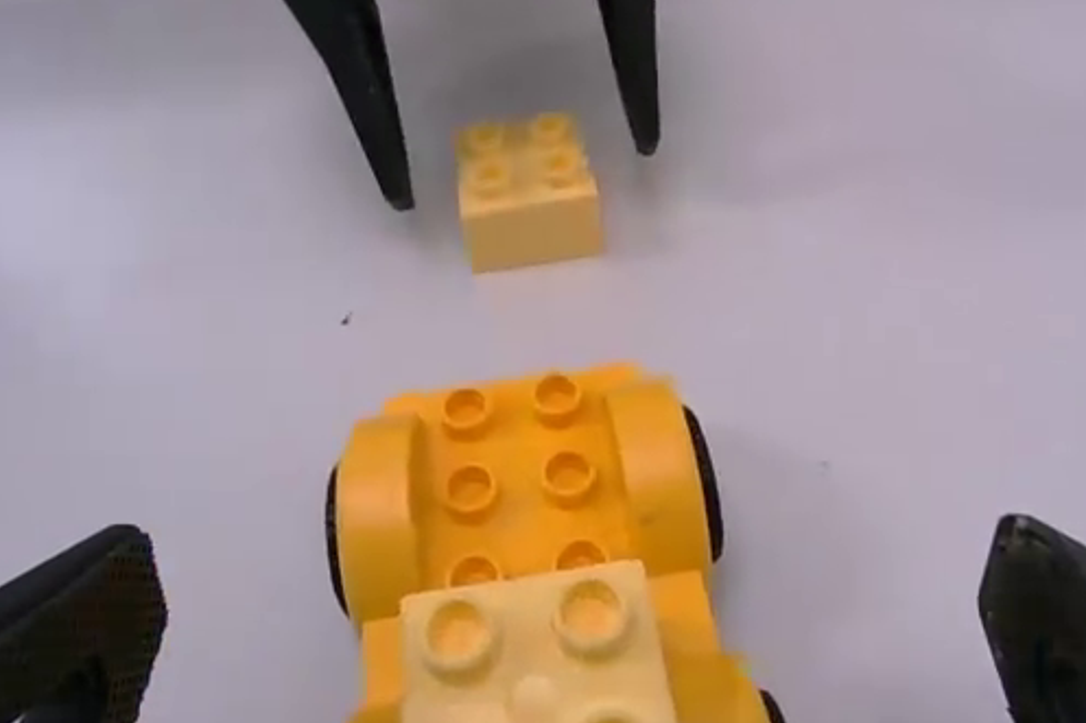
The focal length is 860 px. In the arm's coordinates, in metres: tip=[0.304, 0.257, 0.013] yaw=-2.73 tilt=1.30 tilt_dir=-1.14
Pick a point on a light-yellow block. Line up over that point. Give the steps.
Light-yellow block: at (540, 660)
Going straight down, the gripper lands at: (576, 627)
Error right in the image: about -0.004 m
Error up in the image: about -0.002 m
Image right, in the arm's axes = (cos(yaw), sin(yaw)) = (cos(-2.73), sin(-2.73)) = (-0.916, -0.400)
Image up, in the arm's axes = (-sin(yaw), cos(yaw)) = (0.400, -0.916)
Move = error right * image right + error up * image up = -0.004 * (-0.916, -0.400) + (-0.002) * (0.400, -0.916) = (0.003, 0.003) m
Goal = tip + move = (0.304, 0.257) + (0.003, 0.003) = (0.307, 0.260) m
Length of the move = sqrt(0.003^2 + 0.003^2) = 0.004 m
Lined up before moving (within 0.02 m)? 0.004 < 0.02, so yes
